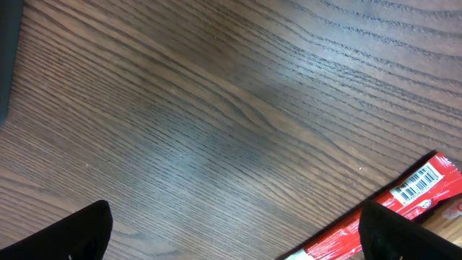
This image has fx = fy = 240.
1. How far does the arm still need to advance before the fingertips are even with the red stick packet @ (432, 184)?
approx. 6.3 centimetres
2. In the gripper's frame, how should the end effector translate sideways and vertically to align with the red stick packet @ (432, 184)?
right: 14.6 centimetres, then down: 3.7 centimetres
